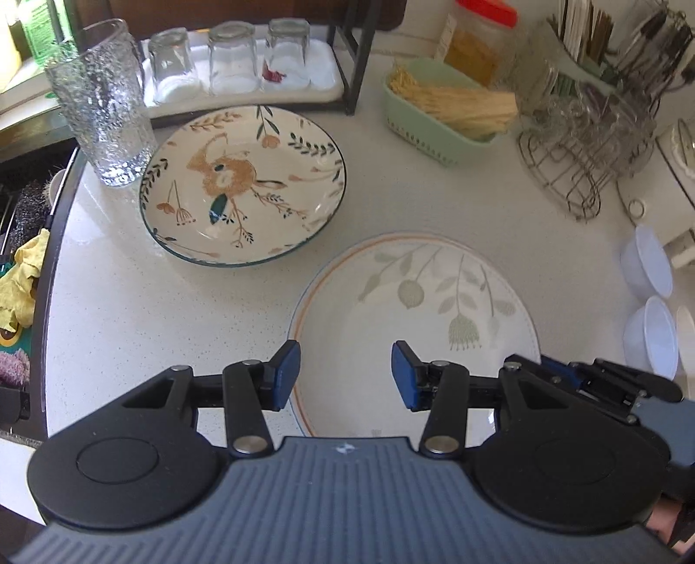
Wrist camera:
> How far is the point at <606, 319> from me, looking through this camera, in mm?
Its depth is about 307 mm.
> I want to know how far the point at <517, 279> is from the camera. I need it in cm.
The camera is 30.0 cm from the point at <517, 279>.
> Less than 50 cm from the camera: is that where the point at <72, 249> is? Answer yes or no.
Yes
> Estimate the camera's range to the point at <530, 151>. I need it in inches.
I'd estimate 15.3 in.
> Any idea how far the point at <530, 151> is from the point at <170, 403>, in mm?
Around 486 mm, point to point.
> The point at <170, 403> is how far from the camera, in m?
Approximately 0.071 m.
